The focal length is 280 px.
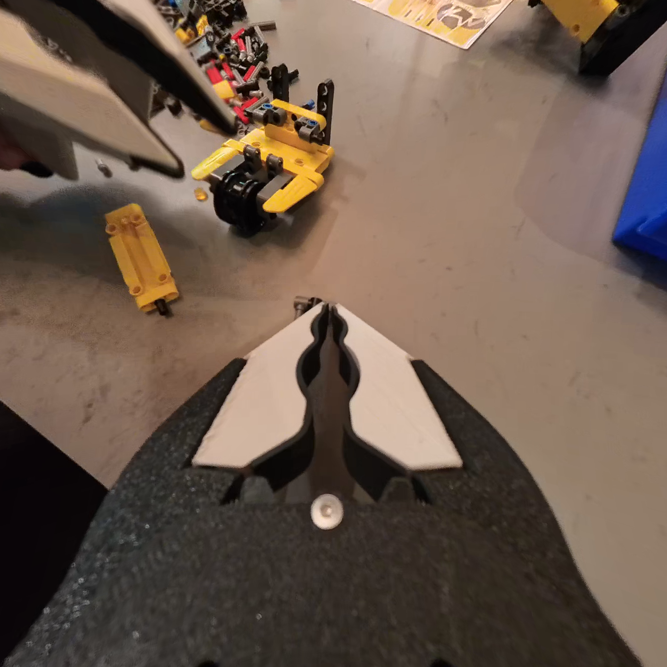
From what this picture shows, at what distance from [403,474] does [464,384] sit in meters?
0.105

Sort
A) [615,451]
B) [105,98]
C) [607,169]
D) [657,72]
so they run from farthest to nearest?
1. [657,72]
2. [607,169]
3. [615,451]
4. [105,98]

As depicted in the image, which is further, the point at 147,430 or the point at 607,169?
the point at 607,169

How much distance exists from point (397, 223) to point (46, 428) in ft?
0.764

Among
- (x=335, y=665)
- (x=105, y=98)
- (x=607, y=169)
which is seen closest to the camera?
(x=335, y=665)

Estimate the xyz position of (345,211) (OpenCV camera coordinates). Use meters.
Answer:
(0.008, -0.081, 0.187)

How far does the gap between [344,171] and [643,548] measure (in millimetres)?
261

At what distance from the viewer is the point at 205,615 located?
1.59 inches

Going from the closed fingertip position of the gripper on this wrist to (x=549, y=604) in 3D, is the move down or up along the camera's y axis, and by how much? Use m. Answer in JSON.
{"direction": "down", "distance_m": 0.055}

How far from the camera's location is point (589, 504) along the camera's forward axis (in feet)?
0.443

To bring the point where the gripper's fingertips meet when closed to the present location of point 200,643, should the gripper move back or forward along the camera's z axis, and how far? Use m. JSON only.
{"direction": "back", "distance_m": 0.115}

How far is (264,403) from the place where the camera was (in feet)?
0.260

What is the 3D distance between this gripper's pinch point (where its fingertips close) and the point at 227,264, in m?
0.077

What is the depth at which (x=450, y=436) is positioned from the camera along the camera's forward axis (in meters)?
0.070

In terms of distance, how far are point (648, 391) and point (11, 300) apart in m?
0.369

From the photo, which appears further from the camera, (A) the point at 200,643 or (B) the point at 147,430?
(B) the point at 147,430

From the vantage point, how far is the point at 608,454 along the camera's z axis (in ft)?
0.464

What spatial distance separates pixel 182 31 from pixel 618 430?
1.339ft

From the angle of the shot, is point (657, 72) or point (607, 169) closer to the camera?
point (607, 169)

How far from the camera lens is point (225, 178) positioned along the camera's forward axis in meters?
0.159

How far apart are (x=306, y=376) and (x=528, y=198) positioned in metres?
0.195

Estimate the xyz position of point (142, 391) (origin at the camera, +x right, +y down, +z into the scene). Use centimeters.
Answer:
(-10.5, 3.2, 15.4)

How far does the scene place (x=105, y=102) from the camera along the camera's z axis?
0.282ft

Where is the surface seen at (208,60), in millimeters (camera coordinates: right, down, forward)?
(-101, -219, 225)

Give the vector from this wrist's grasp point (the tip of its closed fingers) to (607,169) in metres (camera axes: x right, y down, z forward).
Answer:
(0.188, -0.098, 0.040)

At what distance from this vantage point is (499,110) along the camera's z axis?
210 millimetres

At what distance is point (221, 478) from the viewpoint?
0.061 meters
